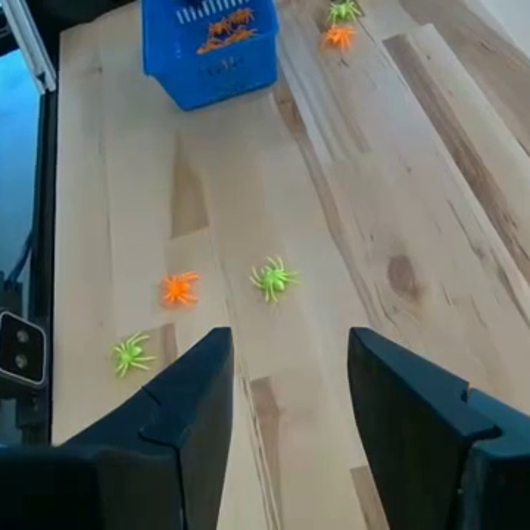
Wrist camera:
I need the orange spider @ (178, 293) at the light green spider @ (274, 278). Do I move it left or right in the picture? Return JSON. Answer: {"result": "right"}
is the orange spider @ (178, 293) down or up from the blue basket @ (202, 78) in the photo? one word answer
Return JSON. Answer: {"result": "down"}
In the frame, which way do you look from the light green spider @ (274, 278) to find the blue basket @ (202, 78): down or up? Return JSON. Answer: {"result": "up"}
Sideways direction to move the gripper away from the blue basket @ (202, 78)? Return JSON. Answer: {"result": "right"}
